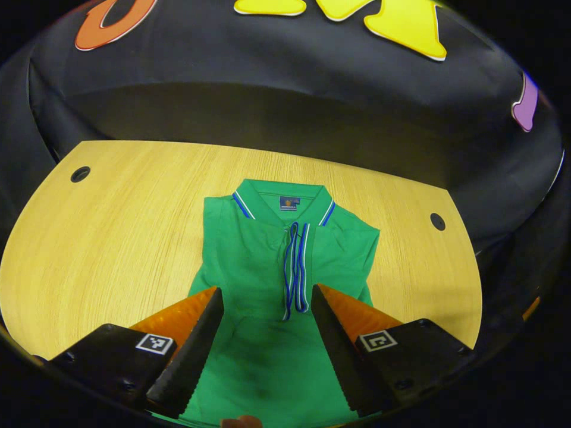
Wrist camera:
How much further from the lens than the spot at pixel x=289, y=293 is the spot at pixel x=247, y=194 (mm)? A rough figure will do. Answer: about 85 mm
how far away is the spot at pixel x=373, y=227 from the camera in this shot
Give it in mm. A rough figure will do. Answer: about 295 mm
Find the depth of the spot at pixel x=144, y=219. Give it in mm. A rough figure will do. Answer: about 246 mm
How far off is the spot at pixel x=247, y=194 from the spot at pixel x=289, y=293 (mm)? A rough figure will do. Answer: about 183 mm
Along the camera's depth axis, how much farther is the spot at pixel x=136, y=222 than the spot at pixel x=134, y=277 (mm)? A rough figure will do. Answer: about 51 mm
